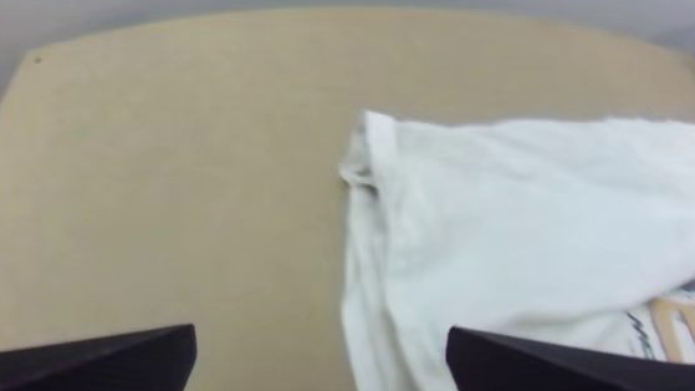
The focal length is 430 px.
**Question:** Quick one: how much further out is the spot at pixel (180,123) than the spot at pixel (371,142)? Answer in centimeters. Round it.
**Answer:** 5 centimetres

**Question:** How much farther away does the spot at pixel (148,71) sit than the spot at pixel (226,217)? Answer in centimeters. Round it.
**Answer:** 8 centimetres

**Question:** distance camera the spot at pixel (445,237)
Answer in centimeters. Round it.
**Answer:** 23 centimetres

**Question:** Depth to the spot at pixel (297,47), please. Answer in centimeters. Round it.
**Answer:** 36 centimetres

**Question:** How distant is the spot at pixel (226,217) from the spot at pixel (371,142)? Answer in centimeters. Round it.
**Answer:** 10 centimetres

**Question:** Camera-to-spot at pixel (521,335) range? Answer in centimeters. Round it.
**Answer:** 20 centimetres

